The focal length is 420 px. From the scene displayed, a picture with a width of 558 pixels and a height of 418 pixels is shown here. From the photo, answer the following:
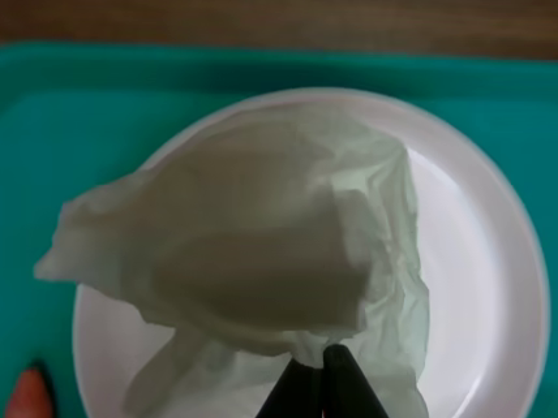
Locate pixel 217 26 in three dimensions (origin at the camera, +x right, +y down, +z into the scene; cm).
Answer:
(-2.5, -7.6, 18.0)

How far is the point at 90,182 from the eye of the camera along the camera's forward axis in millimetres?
182

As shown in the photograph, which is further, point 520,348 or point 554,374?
point 554,374

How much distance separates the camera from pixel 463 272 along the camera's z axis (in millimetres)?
167

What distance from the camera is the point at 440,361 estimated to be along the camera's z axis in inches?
6.99

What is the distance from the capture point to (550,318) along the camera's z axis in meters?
0.187

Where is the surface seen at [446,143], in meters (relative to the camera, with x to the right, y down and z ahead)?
(0.065, -0.025, 0.158)

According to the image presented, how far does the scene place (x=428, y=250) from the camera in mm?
170

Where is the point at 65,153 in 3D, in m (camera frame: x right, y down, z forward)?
(-0.085, -0.023, 0.181)

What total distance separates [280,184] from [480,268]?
0.293 ft

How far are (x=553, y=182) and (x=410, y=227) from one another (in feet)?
0.263

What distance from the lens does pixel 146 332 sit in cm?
17.4

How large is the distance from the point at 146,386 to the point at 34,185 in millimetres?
92

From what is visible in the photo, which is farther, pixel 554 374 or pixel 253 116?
pixel 554 374

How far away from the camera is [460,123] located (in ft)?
0.589

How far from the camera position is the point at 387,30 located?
182 millimetres

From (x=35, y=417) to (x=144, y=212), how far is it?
95 mm

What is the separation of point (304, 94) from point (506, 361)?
0.459 ft

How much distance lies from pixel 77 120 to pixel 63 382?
108 millimetres

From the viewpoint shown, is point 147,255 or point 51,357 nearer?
point 147,255

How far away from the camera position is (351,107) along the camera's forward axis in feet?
0.519
